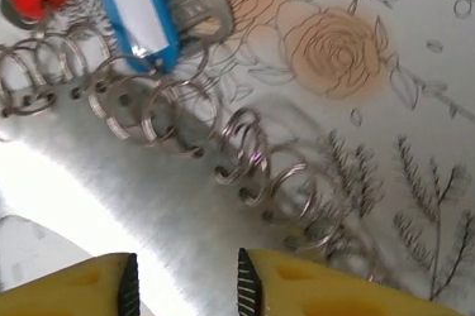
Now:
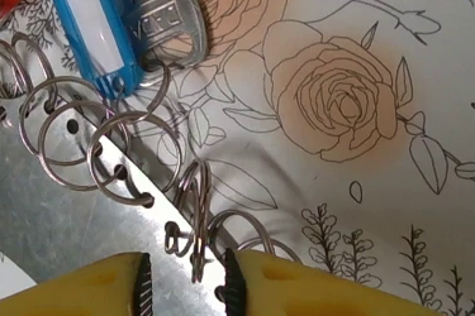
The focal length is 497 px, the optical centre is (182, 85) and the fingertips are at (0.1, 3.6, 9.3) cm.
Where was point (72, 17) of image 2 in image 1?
[120, 9]
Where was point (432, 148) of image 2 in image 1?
[405, 78]
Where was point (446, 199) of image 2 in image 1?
[419, 112]
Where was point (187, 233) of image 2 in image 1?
[233, 173]
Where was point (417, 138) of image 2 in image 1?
[394, 72]
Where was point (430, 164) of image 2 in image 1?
[404, 90]
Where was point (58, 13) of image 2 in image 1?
[105, 8]
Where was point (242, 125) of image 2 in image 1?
[263, 81]
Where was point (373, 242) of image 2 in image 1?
[373, 151]
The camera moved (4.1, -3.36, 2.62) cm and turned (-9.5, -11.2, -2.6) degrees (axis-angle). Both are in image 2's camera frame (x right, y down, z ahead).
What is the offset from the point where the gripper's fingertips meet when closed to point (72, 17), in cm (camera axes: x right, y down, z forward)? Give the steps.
Same point in image 1: (120, 9)
Lens distortion: small
Without the rotation = (120, 9) rotated by (9.5, 11.2, 2.6) degrees = (223, -79)
Disparity in x = 223 − 72 = 151 px
Pixels from centre = 223 − 182 = 41 px
Depth = (focal length × move right − pixels from centre × move ahead) / disparity = (497 × 4.1 − 41 × 2.62) / 151 = (2037.7 − 107.42) / 151 = 1930.28 / 151 = 12.8 cm
Right of the camera = (x − centre x) × depth / focal length = (72 − 182) × 12.8 / 497 = -2.8 cm
Down from the camera = (y − centre y) × depth / focal length = (17 − 85) × 12.8 / 497 = -1.8 cm
From the fingertips = (right, down, depth) − fingertips = (-2.8, -1.8, 12.8) − (0.1, 3.6, 9.3) = (-2.9, -5.4, 3.5) cm
Would closing now pinch that exact spot? no
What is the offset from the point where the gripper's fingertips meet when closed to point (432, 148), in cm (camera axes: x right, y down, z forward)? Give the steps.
Same point in image 1: (405, 78)
Lens distortion: small
Without the rotation = (405, 78) rotated by (9.5, 11.2, 2.6) degrees = (542, 3)
Disparity in y = 3 − 148 = -145 px
Pixels from centre = 3 − 85 = -82 px
Depth = (focal length × move down − pixels from centre × move ahead) / disparity = (497 × (-3.36) − (-82) × 2.62) / (-145) = (-1669.92 − (-214.84)) / (-145) = -1455.08 / (-145) = 10.0 cm
Right of the camera = (x − centre x) × depth / focal length = (432 − 182) × 10.0 / 497 = 5.0 cm
Down from the camera = (y − centre y) × depth / focal length = (148 − 85) × 10.0 / 497 = 1.3 cm
From the fingertips = (right, down, depth) − fingertips = (5.0, 1.3, 10.0) − (0.1, 3.6, 9.3) = (4.9, -2.3, 0.7) cm
Would closing now pinch that exact spot? no
